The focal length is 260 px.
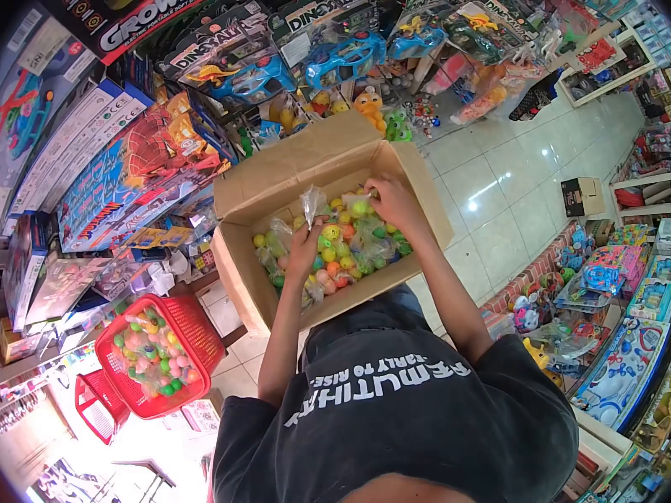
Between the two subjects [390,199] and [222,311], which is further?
[222,311]

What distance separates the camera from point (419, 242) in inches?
17.00

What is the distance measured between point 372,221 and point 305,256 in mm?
254

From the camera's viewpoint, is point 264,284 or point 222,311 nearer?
point 264,284

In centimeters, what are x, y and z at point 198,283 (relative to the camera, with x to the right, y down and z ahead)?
(-47.0, 10.9, 79.0)

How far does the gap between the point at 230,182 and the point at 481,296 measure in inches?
61.37

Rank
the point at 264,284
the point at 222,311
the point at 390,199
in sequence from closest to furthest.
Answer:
the point at 390,199, the point at 264,284, the point at 222,311

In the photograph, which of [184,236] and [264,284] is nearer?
[264,284]

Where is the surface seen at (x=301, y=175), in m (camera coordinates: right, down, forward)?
(-0.069, -0.156, 0.511)

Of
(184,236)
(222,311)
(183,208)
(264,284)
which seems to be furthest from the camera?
(222,311)

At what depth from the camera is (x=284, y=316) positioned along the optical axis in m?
0.453

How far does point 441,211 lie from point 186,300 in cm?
72.6

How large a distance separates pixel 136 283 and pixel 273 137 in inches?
49.96

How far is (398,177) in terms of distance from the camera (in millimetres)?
533

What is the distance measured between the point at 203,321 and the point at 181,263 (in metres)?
0.742

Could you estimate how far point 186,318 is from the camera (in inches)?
23.11

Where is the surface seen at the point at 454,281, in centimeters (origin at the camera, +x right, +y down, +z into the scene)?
(20.4, 5.2, 40.9)

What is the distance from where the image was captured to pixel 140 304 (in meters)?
0.506

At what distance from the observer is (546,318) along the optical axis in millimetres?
1412

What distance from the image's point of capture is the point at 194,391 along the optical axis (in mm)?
603

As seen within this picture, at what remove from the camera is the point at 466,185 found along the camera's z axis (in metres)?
1.419

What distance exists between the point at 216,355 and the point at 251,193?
483 millimetres

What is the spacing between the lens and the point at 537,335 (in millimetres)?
894
